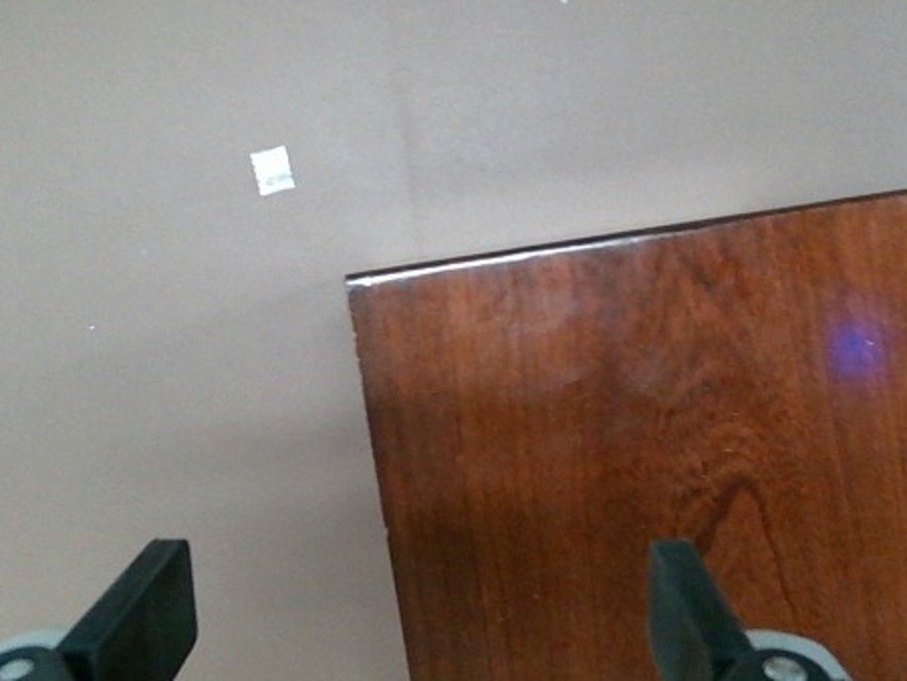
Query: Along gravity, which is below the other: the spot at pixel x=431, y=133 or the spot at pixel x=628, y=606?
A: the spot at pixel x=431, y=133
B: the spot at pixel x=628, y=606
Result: A
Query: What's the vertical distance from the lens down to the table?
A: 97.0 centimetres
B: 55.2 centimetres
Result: B
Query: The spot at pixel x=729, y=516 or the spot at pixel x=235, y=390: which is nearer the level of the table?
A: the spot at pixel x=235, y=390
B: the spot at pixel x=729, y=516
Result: A
